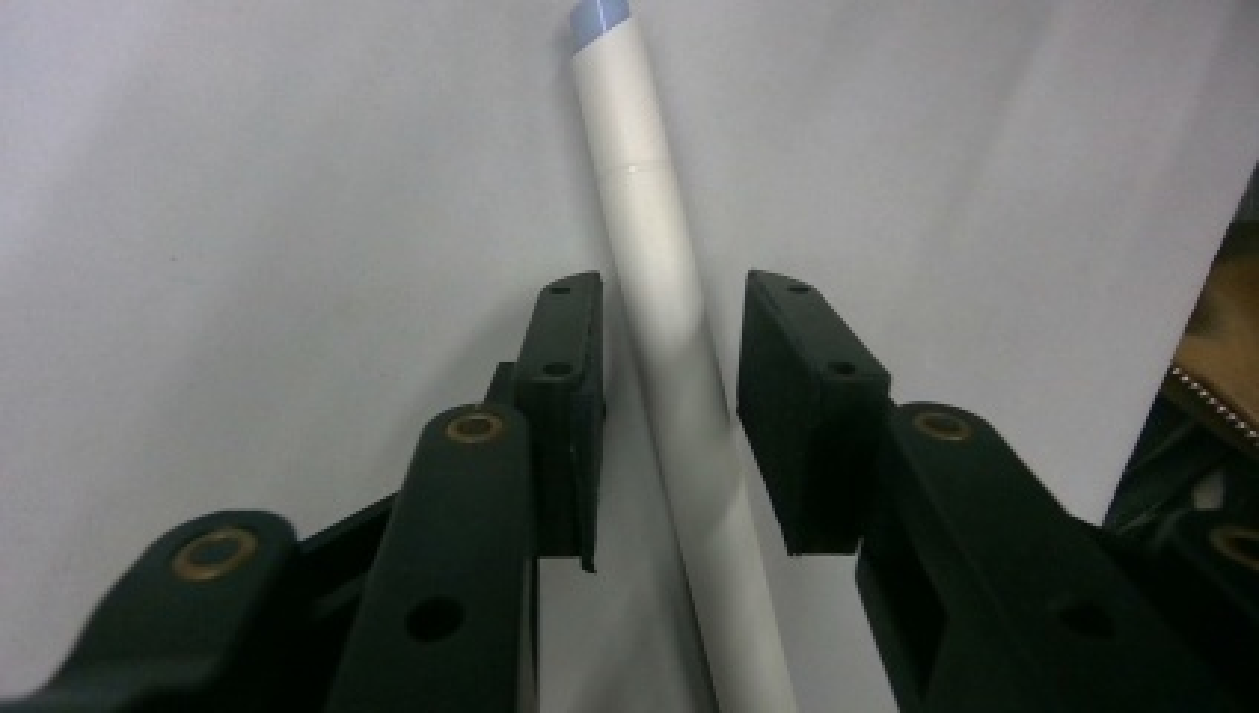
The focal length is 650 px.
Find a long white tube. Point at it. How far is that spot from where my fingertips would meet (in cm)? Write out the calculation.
Where the fingertips would meet: at (686, 368), depth ≈ 11.2 cm
Long white tube: at (693, 429), depth ≈ 10.6 cm
Forward = object depth - fingertip depth = 10.6 - 11.2 = -0.6 cm
Right of the fingertips ≈ 0.1 cm
Down from the fingertips ≈ 1.0 cm
Straight-line distance = sqrt(forward^2 + right^2 + down^2) = sqrt((-0.6)^2 + 0.1^2 + 1.0^2) = 1.2 cm
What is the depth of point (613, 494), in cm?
11.2
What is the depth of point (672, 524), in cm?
11.3
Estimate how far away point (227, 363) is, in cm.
10.3
